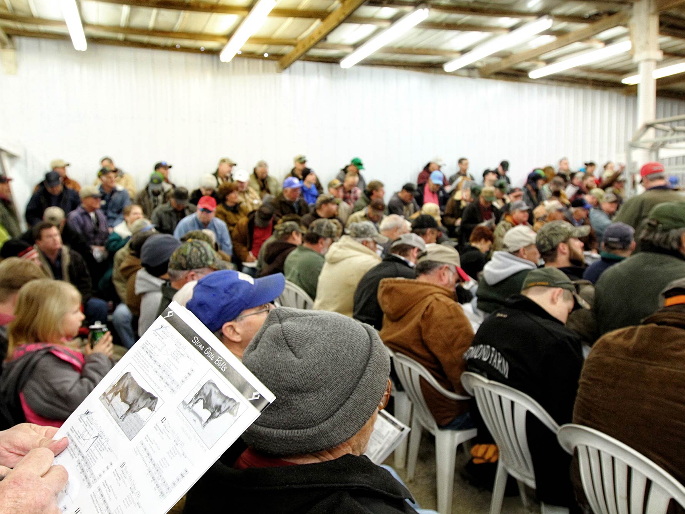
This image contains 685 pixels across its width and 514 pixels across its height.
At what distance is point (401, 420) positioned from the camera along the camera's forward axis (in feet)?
10.0

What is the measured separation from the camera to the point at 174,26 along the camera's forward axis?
812 centimetres

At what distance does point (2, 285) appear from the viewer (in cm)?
260

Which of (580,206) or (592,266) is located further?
(580,206)

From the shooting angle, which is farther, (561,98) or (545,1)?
(561,98)

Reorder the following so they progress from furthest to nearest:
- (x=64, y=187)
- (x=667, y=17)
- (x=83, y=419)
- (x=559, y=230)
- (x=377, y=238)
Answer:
(x=667, y=17) > (x=64, y=187) > (x=377, y=238) > (x=559, y=230) > (x=83, y=419)

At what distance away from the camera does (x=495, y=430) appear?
7.29 ft

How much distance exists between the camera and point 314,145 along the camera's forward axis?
1024cm

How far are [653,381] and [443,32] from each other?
865cm

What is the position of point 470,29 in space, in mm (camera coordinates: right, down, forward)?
(2153, -3818, 8672)

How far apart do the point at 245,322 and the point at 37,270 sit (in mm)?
1428

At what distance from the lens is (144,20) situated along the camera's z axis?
25.7 ft

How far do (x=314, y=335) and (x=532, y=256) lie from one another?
9.33ft

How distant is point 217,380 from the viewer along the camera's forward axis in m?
0.72

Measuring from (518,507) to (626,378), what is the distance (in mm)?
1181

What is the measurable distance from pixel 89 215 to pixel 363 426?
6218 millimetres

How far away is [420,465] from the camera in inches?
117

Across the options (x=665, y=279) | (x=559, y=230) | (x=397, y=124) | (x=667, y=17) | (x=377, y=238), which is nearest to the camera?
(x=665, y=279)

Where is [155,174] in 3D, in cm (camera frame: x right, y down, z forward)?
(-283, -125, 796)

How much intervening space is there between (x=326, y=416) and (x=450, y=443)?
1.78 metres

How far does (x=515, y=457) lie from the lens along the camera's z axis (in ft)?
7.12

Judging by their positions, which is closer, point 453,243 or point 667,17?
point 453,243

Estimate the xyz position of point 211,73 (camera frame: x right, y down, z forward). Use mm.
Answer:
(-2373, -3311, 9463)
